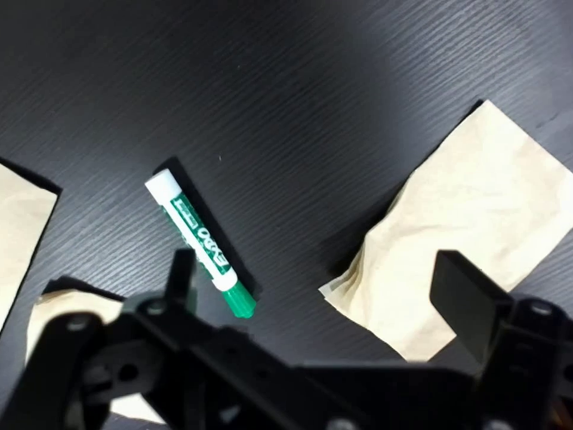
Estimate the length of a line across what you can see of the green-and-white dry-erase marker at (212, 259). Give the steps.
Actual span ≈ 12.1 cm
Endpoints: (155, 175), (251, 316)
Span in pixels = √((251 − 155)² + (316 − 175)²) = 171 px
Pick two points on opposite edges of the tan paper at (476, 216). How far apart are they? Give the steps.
Actual span ≈ 16.3 cm
Endpoints: (369, 329), (543, 148)
Span in pixels = √((543 − 369)² + (329 − 148)²) = 251 px
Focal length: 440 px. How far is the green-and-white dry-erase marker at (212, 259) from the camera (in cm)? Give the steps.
Depth = focal length × actual span ÷ span in pixels = 440 × 12.1 ÷ 171 = 31.1 cm
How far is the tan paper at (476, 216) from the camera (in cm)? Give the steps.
Depth = focal length × actual span ÷ span in pixels = 440 × 16.3 ÷ 251 = 28.6 cm
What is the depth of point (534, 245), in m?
0.29
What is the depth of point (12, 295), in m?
0.34
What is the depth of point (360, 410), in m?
0.08
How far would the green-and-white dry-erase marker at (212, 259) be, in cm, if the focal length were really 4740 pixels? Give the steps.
Depth = focal length × actual span ÷ span in pixels = 4740 × 12.1 ÷ 171 = 335.4 cm
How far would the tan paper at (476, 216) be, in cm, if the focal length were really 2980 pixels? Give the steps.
Depth = focal length × actual span ÷ span in pixels = 2980 × 16.3 ÷ 251 = 193.5 cm
